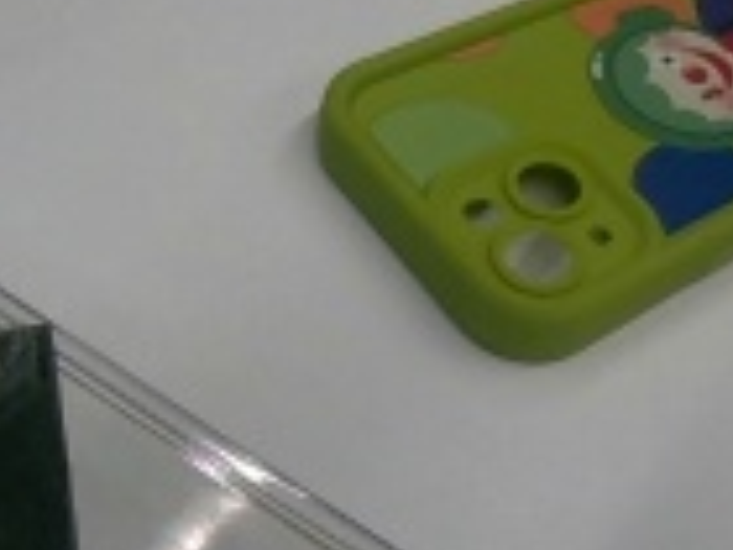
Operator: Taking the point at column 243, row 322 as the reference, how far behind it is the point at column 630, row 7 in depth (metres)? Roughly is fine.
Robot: 0.05
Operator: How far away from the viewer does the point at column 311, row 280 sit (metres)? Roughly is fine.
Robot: 0.21
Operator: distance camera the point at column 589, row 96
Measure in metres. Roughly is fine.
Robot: 0.23
